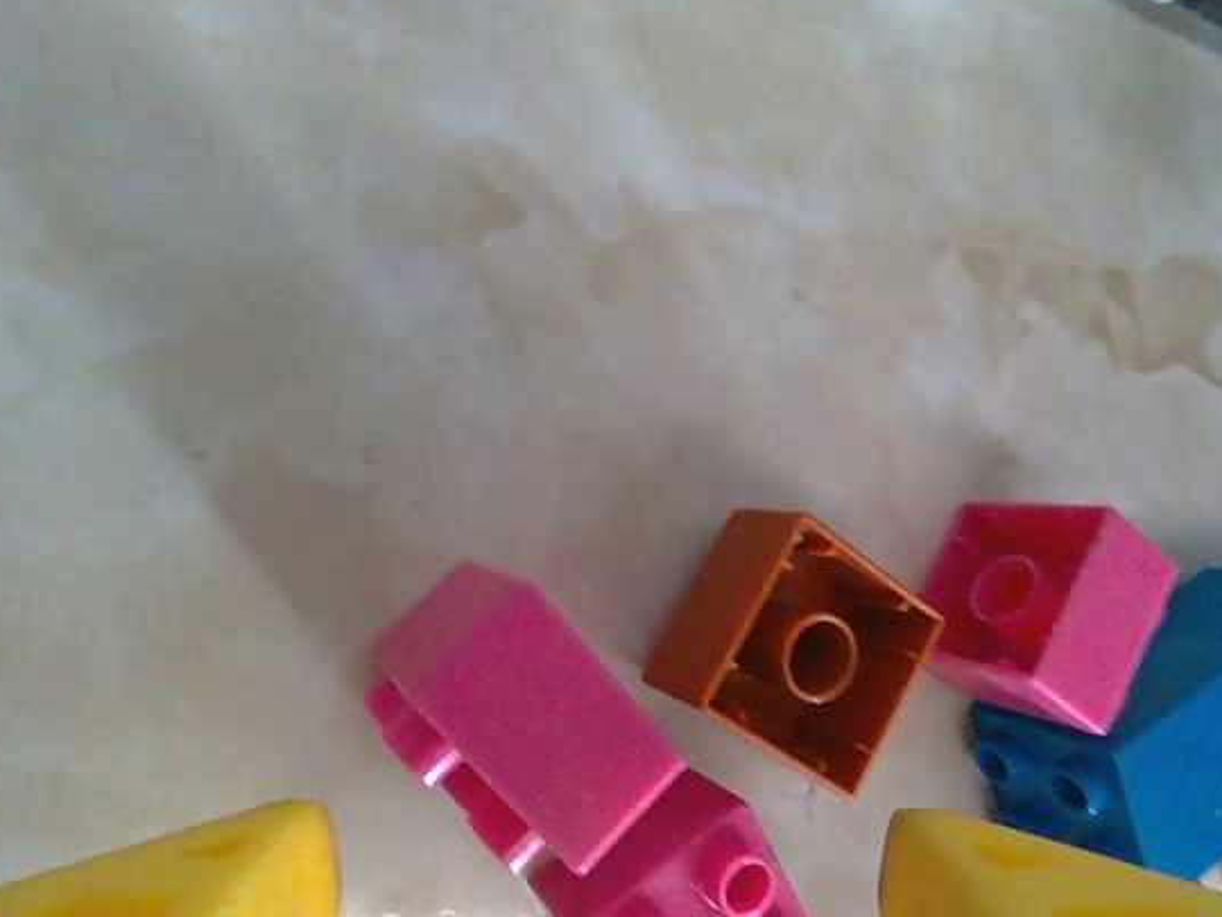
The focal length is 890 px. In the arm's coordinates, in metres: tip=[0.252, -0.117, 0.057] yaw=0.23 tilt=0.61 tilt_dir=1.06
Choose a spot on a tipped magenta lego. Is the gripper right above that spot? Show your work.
Tipped magenta lego: pixel (532, 718)
Spot straight below the gripper: (567, 815)
Gap right in the picture ≈ -0.003 m
Gap up in the picture ≈ 0.012 m
Picture right, in the arm's axes = (cos(yaw), sin(yaw)) = (cos(0.23), sin(0.23)) = (0.974, 0.228)
Picture up, in the arm's axes = (-sin(yaw), cos(yaw)) = (-0.228, 0.974)
Move = gap right · picture right + gap up · picture up = -0.003 · (0.974, 0.228) + 0.012 · (-0.228, 0.974) = (-0.006, 0.011) m
Goal = tip + move = (0.252, -0.117) + (-0.006, 0.011) = (0.246, -0.106) m
Distance to move = √((-0.006)² + 0.011²) = 0.013 m
Lined up (within 0.02 m)? 0.013 < 0.02, so yes
